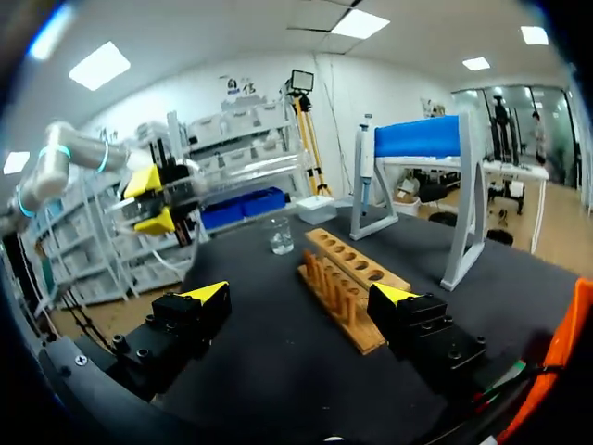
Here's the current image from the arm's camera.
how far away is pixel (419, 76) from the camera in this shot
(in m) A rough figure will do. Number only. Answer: 2.95
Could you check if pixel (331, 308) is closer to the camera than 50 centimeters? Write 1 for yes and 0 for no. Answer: 1
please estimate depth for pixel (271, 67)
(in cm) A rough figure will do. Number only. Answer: 208
